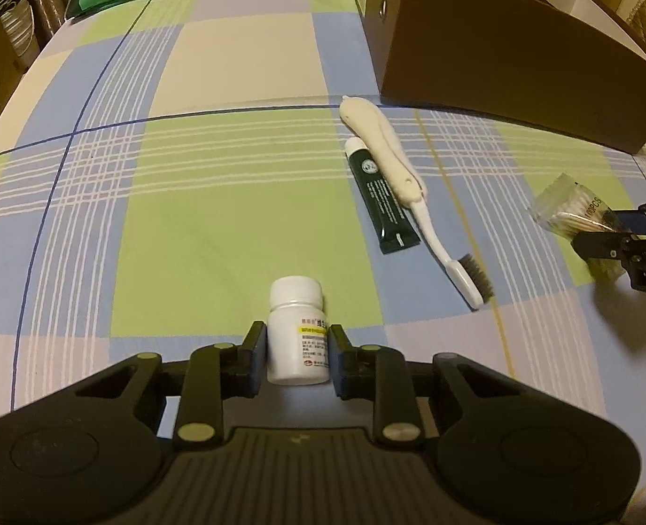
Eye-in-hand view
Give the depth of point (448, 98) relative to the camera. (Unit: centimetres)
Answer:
25.3 cm.
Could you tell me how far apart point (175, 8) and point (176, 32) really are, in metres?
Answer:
0.074 m.
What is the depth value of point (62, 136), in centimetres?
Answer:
22.6 cm.
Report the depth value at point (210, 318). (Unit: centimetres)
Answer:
17.5 cm.
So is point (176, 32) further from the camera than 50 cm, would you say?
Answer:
No.
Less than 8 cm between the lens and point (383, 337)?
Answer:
No.
